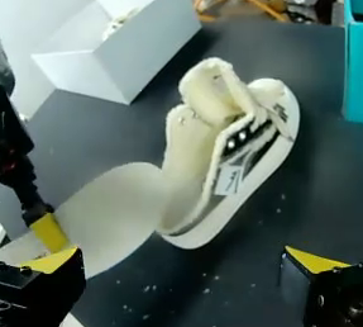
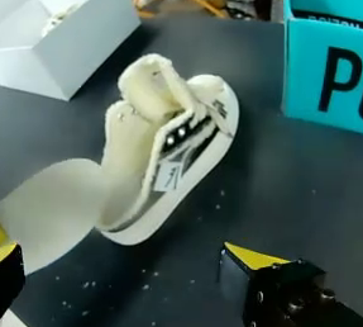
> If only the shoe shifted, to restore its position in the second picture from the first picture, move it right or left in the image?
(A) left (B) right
A
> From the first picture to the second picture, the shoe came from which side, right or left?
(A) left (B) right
B
